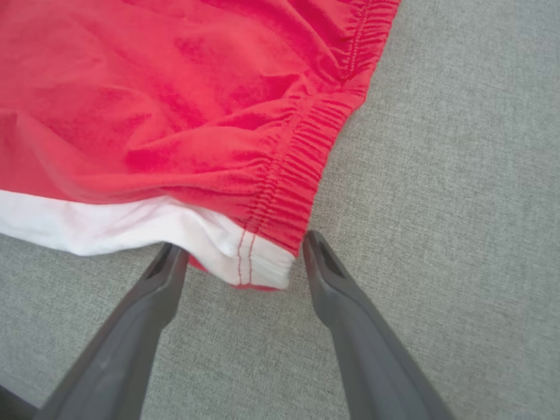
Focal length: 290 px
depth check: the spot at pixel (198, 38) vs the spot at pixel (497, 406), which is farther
spot at pixel (198, 38)
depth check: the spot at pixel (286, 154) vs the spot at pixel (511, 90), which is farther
spot at pixel (511, 90)
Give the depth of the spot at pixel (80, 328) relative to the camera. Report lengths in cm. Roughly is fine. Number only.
12
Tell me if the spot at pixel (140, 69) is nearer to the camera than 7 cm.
no
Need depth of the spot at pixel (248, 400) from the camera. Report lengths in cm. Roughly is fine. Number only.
12
